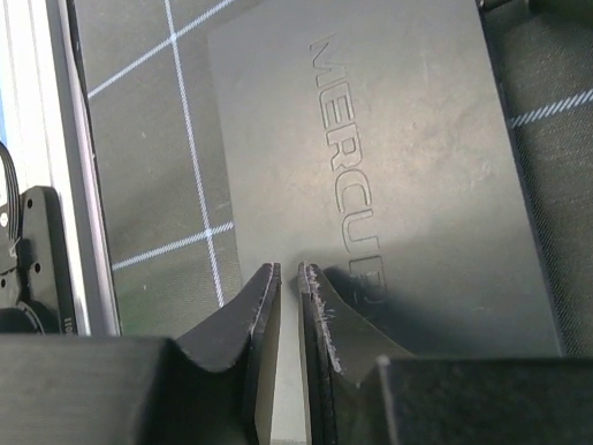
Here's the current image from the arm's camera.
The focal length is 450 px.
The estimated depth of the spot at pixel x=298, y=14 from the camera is 6.5 inches.
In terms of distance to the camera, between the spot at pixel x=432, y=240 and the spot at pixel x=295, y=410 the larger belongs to the spot at pixel x=295, y=410.
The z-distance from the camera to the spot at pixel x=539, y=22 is 5.6 inches.
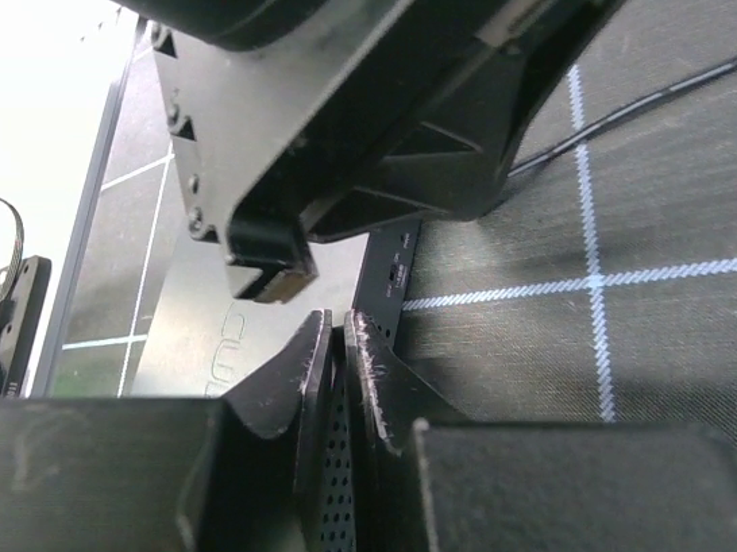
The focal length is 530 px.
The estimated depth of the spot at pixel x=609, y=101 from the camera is 6.0 inches.
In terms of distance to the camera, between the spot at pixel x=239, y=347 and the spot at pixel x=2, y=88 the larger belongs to the spot at pixel x=2, y=88.
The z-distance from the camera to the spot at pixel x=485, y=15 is 2.2 inches.
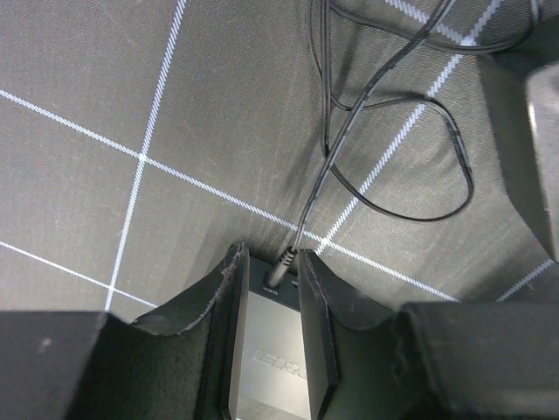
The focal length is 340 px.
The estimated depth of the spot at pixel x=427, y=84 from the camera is 5.3 inches.
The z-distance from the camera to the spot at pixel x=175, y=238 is 7.8 inches.
